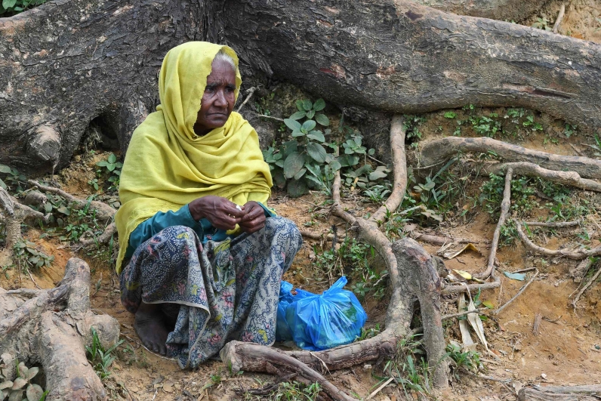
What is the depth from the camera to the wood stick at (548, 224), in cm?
457.8
